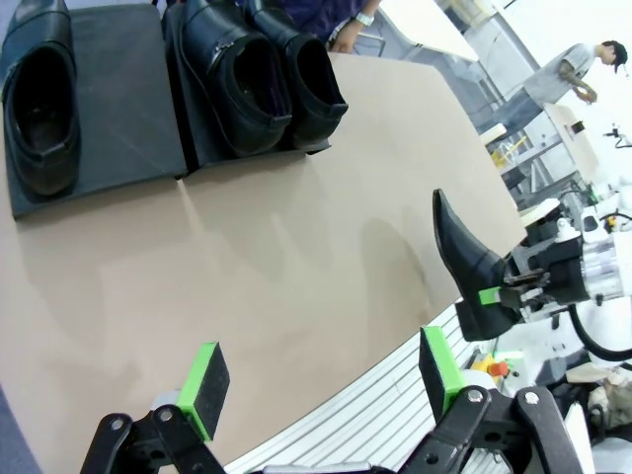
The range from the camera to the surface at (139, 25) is 14.1 inches.
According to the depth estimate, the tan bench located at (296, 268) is 19.9 inches from the camera.
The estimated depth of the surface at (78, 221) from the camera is 14.3 inches.
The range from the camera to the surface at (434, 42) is 43.1 inches.
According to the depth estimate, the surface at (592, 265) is 14.4 inches from the camera.
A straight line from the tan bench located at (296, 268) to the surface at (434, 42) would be 41.3 inches long.
